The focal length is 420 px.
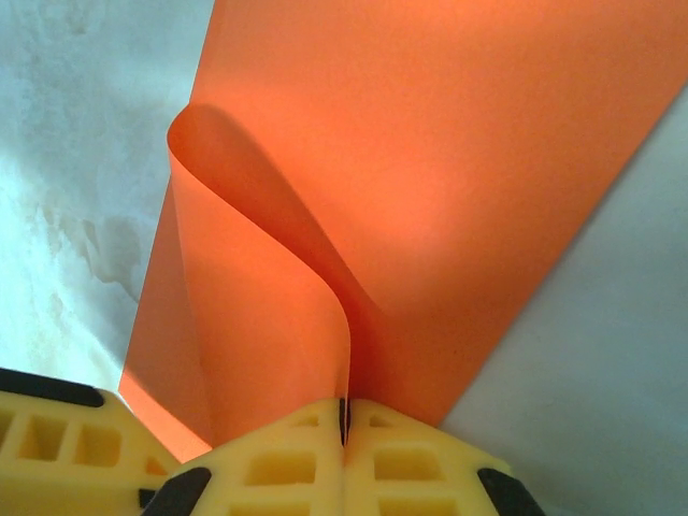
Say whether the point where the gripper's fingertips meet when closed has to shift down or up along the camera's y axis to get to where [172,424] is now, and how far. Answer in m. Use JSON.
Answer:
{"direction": "down", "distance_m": 0.018}

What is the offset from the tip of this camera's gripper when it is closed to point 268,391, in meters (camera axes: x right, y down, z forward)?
(-0.020, -0.002, 0.016)

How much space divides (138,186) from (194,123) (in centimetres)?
3.7

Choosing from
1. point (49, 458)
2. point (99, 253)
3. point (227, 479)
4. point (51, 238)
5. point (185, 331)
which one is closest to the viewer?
point (227, 479)

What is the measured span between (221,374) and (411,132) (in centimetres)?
8.4

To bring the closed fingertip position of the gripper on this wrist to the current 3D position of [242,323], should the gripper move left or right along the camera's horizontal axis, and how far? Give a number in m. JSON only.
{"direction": "left", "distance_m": 0.027}

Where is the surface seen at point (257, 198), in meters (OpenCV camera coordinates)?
(-0.021, -0.015, 0.101)

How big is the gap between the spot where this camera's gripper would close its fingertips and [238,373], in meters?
0.037

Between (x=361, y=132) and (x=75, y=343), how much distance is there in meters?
0.161

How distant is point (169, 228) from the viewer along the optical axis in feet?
0.415

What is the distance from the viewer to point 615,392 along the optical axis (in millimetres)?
65

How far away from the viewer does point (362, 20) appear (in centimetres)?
8.1

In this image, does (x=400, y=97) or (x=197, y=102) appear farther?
(x=197, y=102)

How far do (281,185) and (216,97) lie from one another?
3.1 cm

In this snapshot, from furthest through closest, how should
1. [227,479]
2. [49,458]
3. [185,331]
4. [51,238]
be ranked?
1. [51,238]
2. [185,331]
3. [49,458]
4. [227,479]

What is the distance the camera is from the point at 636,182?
0.060 m

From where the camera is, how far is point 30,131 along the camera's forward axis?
176mm

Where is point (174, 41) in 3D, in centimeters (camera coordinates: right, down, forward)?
(-4.6, -6.1, 11.5)

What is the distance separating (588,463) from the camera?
2.69 inches

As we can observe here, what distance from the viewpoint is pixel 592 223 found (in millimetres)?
64

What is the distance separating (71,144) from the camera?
6.18 inches

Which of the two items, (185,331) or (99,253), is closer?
(185,331)

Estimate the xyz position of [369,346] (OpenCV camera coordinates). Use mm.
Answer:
(5, 18, 88)

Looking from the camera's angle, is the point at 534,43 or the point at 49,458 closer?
the point at 534,43

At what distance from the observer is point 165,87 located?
12.0 cm

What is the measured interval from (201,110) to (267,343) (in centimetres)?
6.3

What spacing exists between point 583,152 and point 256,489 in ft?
0.227
